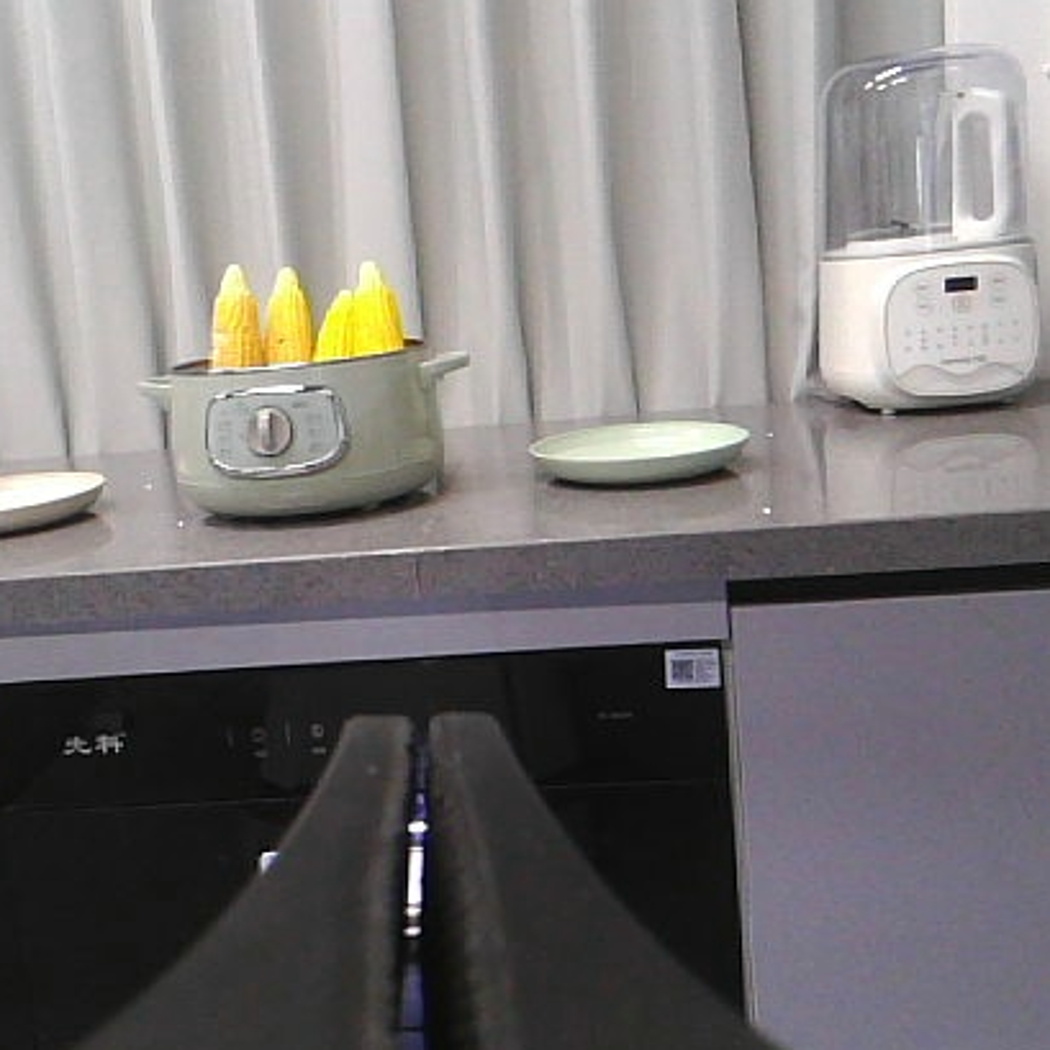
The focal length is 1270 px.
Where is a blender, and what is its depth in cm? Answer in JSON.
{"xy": [925, 237], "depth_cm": 131.6}
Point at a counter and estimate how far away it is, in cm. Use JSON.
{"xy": [884, 507], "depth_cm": 94.0}
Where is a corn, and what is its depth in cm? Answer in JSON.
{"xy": [299, 319], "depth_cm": 122.0}
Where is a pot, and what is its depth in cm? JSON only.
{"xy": [299, 440], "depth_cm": 103.6}
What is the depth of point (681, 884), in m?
0.993
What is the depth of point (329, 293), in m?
1.568
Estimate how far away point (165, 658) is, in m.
0.998
